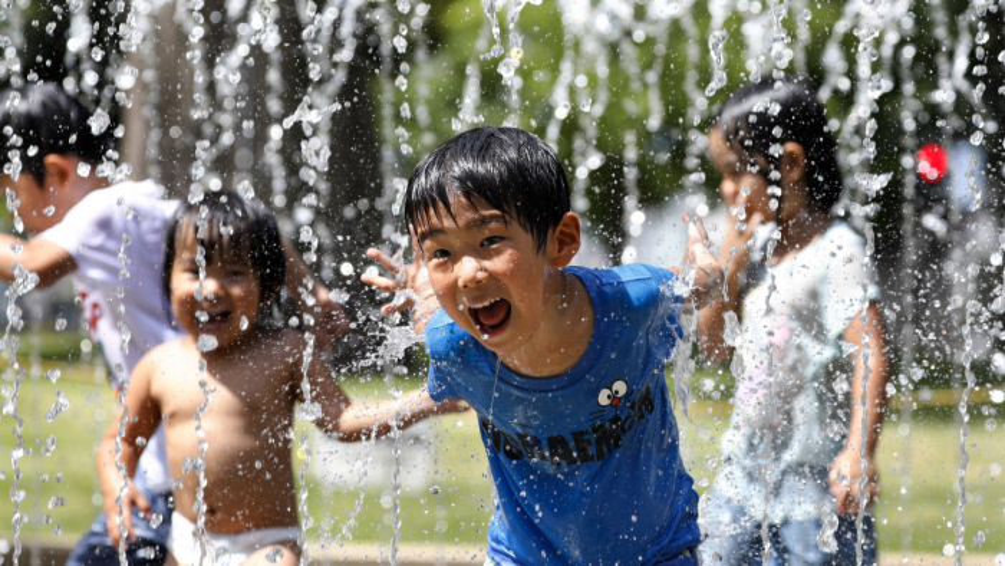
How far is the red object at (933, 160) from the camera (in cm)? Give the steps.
Edges: (931, 142), (931, 184)
Real size ≈ 36.2 cm
Apparent size = 184 - 142 = 42 px
Focal length ≈ 1150 px
Distance = focal length * real size / apparent size = 1150 * 36.2 / 42 = 991.2 cm
